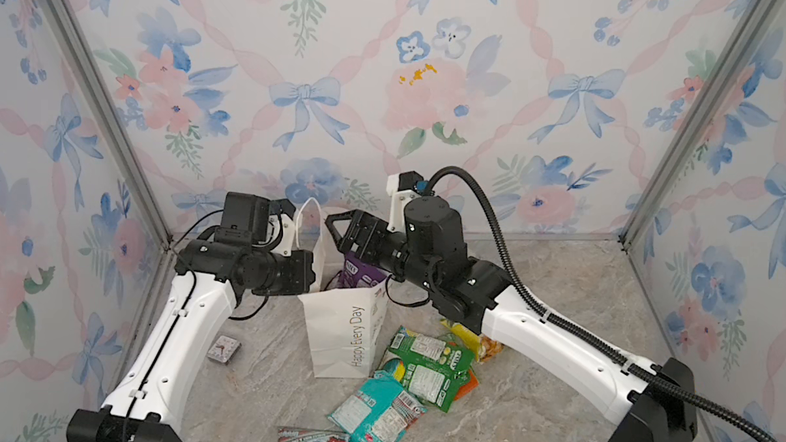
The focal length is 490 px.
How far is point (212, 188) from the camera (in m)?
1.157
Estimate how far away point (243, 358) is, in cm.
101.4
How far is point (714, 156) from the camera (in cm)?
97.3
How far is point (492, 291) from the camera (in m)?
0.576
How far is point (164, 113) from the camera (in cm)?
100.3
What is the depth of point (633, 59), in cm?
92.8
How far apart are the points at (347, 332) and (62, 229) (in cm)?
53.6
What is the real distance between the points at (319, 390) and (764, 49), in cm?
101.6
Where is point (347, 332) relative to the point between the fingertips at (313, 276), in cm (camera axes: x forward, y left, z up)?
1.8, -5.7, -9.7
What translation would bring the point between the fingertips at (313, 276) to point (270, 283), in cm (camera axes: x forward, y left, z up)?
-13.6, 4.6, -1.3
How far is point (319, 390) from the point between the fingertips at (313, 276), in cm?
26.1
